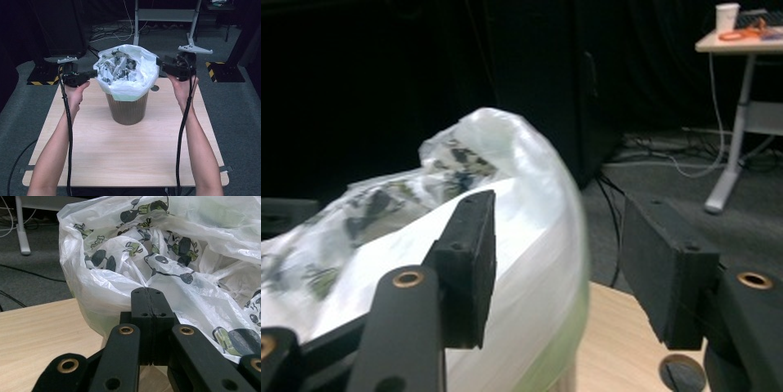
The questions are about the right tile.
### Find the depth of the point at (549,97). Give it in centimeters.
~152.1 cm

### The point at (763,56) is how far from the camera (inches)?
~59.7 in

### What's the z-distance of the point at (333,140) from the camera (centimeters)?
~116.4 cm

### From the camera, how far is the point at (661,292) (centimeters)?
~7.8 cm

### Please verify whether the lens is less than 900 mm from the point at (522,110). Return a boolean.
false

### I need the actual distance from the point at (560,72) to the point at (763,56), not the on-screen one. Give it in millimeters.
~889 mm

